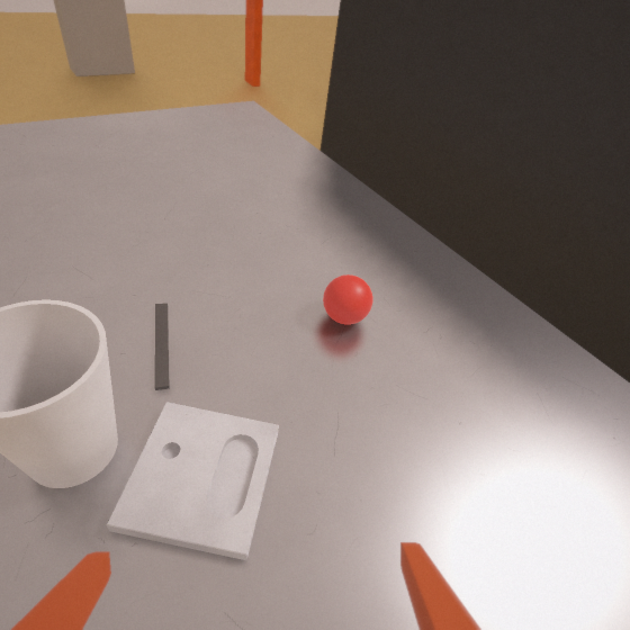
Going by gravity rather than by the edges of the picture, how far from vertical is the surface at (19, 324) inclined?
about 7 degrees
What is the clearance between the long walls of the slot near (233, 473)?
about 2 centimetres
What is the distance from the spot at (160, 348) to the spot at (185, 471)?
about 11 centimetres
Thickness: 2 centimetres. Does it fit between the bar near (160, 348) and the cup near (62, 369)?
yes
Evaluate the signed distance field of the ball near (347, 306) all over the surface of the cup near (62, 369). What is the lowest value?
about 18 centimetres
